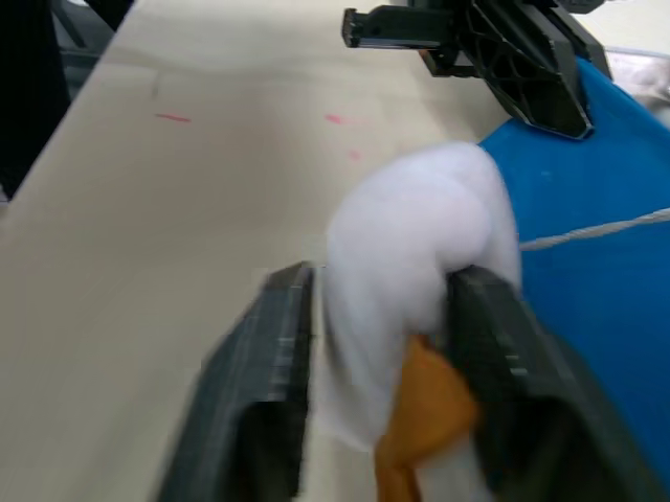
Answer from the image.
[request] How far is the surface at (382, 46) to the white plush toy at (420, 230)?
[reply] 115 millimeters.
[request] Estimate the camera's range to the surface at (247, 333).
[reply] 68 millimeters.
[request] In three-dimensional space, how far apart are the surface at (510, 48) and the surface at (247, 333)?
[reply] 130 millimeters.
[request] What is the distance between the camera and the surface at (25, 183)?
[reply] 165 millimeters.
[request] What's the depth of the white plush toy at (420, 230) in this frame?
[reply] 78 millimeters.
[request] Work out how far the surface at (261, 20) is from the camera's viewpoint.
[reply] 298 millimeters.
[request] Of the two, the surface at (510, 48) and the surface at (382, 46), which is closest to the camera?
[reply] The surface at (510, 48).
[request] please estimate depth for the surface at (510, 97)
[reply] 146 millimeters.
